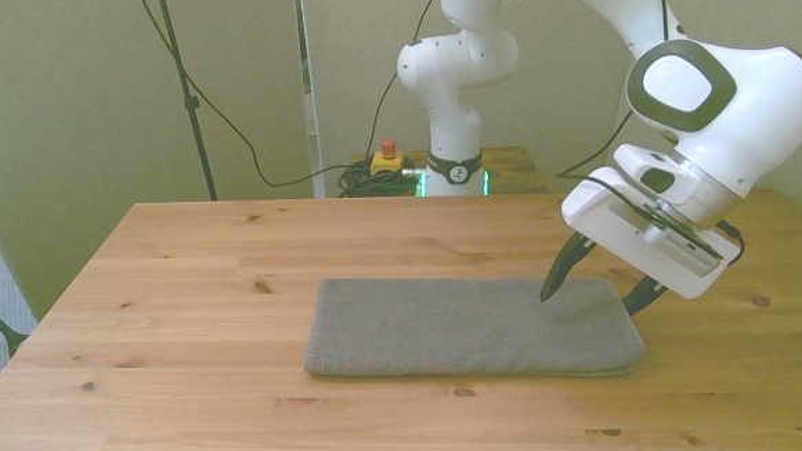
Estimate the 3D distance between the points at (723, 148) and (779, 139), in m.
0.045
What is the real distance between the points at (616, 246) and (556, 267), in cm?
7.2
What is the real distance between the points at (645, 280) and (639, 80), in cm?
23.0
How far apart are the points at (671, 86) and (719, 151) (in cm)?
8.2
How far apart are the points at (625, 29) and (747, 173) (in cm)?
27.1
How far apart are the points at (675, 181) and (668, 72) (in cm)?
11.5
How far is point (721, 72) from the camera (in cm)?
53.6
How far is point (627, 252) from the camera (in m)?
0.613
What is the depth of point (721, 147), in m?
0.540
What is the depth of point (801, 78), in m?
0.503
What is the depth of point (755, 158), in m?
0.529
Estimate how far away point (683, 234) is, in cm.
59.7
